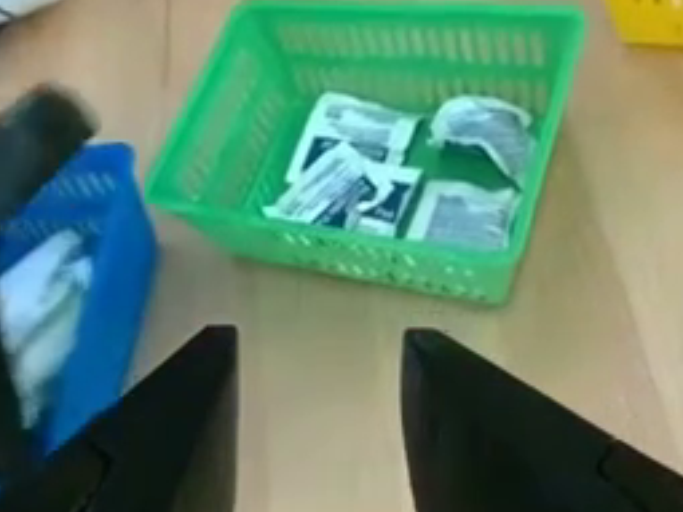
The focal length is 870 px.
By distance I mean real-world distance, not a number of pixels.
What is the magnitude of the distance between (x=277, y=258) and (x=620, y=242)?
0.439ft

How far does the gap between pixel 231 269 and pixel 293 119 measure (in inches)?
3.20

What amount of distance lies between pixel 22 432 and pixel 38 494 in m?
0.236

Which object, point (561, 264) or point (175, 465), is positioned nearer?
point (175, 465)

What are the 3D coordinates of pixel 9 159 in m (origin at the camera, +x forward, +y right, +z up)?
(0.206, -0.082, 0.024)

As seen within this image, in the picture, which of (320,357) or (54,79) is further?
(54,79)

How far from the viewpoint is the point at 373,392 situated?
1.097ft

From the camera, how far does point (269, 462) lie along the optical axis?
0.331 metres

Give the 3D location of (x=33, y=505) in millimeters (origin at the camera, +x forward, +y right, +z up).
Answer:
(62, -23, -18)

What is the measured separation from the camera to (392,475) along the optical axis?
1.038ft

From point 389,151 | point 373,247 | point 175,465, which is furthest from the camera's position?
point 389,151

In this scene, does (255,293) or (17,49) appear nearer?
(255,293)

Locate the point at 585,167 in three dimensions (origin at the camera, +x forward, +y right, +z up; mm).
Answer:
(361, 96, 36)

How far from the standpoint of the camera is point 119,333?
0.345 metres

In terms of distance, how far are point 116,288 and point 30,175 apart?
0.133 meters

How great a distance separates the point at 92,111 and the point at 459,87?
8.16 inches

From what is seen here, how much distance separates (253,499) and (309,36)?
0.198 meters

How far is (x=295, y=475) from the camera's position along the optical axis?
12.81 inches

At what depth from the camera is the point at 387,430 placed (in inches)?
12.81

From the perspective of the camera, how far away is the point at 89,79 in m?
0.478

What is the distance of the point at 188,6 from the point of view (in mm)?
487

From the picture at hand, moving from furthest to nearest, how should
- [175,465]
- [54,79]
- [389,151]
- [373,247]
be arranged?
[54,79]
[389,151]
[373,247]
[175,465]

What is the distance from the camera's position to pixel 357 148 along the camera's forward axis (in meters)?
0.389
